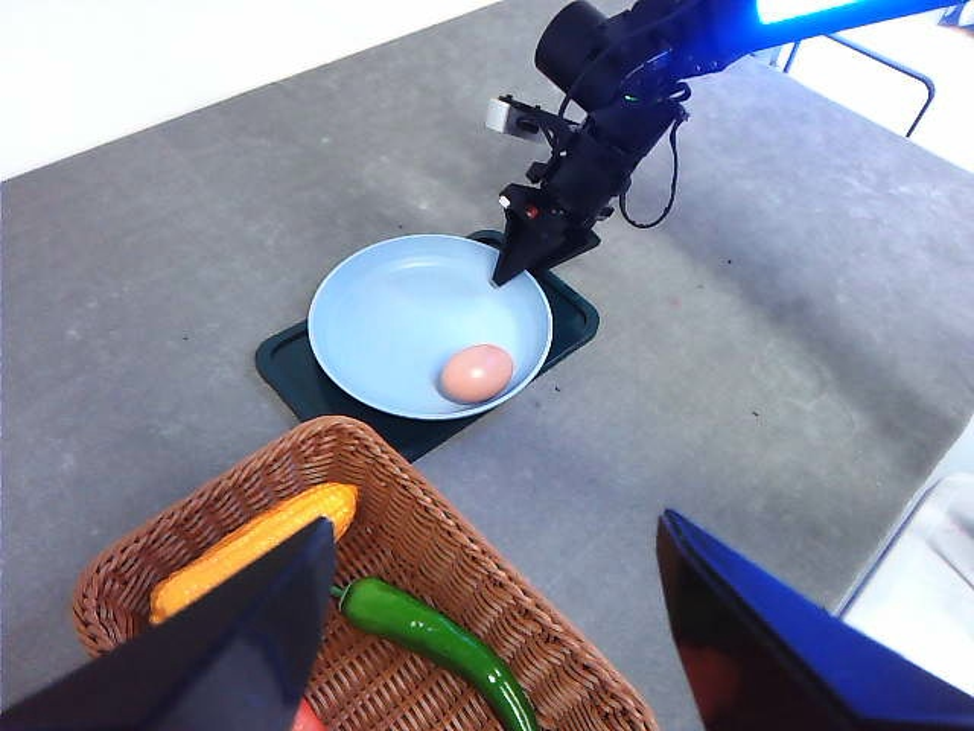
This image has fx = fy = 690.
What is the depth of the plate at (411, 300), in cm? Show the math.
Physical span ≈ 20.3 cm
Opposite edges: (308, 327), (551, 327)
Span in pixels = 551 − 308 = 243 px
Distance = focal length × physical span ÷ span in pixels = 690 × 20.3 ÷ 243 = 57.6 cm
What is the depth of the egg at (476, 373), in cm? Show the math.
Physical span ≈ 5.6 cm
Opposite edges: (440, 373), (512, 373)
Span in pixels = 512 − 440 = 72 px
Distance = focal length × physical span ÷ span in pixels = 690 × 5.6 ÷ 72 = 53.7 cm
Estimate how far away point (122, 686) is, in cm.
7.3
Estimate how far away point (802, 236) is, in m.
0.744
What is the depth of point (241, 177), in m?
0.723
